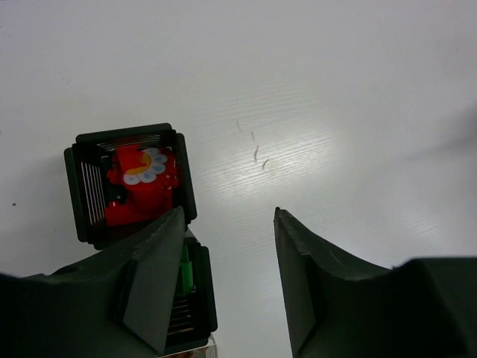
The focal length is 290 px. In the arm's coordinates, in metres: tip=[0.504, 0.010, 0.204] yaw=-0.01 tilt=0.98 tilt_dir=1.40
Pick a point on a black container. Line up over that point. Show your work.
Black container: at (85, 158)
Spot straight below the gripper: (196, 210)
Offset right in the picture: about -0.096 m
Offset up in the picture: about 0.043 m
Picture right, in the arm's axes = (cos(yaw), sin(yaw)) = (cos(-0.01), sin(-0.01)) = (1.000, -0.010)
Picture up, in the arm's axes = (-sin(yaw), cos(yaw)) = (0.010, 1.000)
Move = offset right * picture right + offset up * picture up = -0.096 * (1.000, -0.010) + 0.043 * (0.010, 1.000) = (-0.096, 0.044) m
Goal = tip + move = (0.504, 0.010) + (-0.096, 0.044) = (0.408, 0.054) m
Distance to move = sqrt((-0.096)^2 + 0.044^2) = 0.106 m
Already lined up (within 0.02 m)? 0.106 >= 0.02, so no
